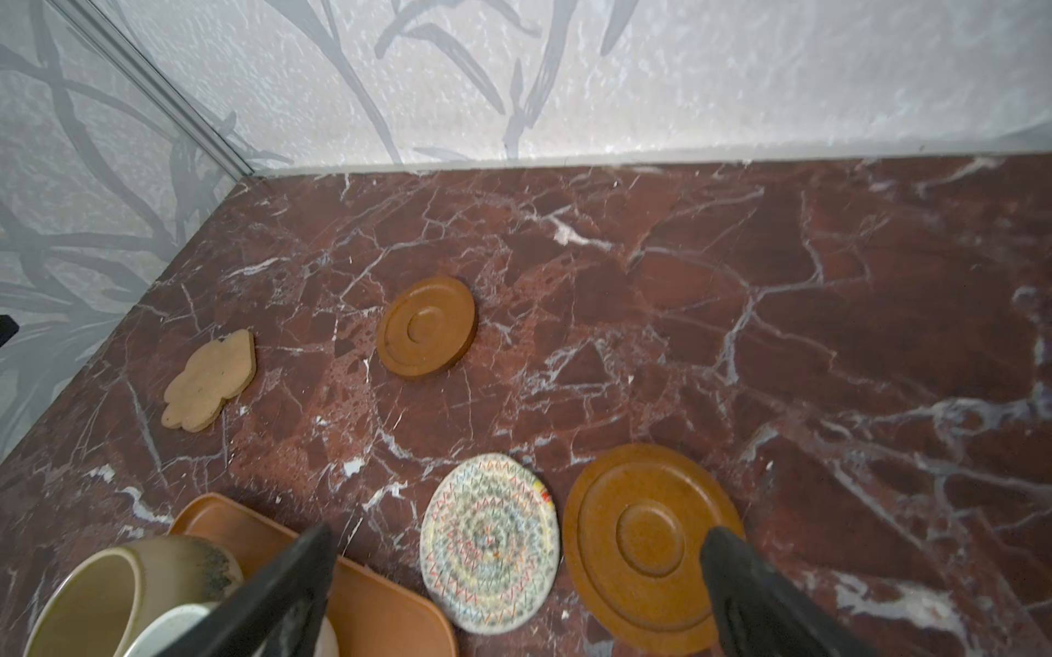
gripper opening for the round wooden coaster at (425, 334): 0.108 metres
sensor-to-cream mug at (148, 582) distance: 0.234 metres
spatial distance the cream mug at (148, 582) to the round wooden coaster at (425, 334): 0.248 metres
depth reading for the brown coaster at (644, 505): 0.246 metres
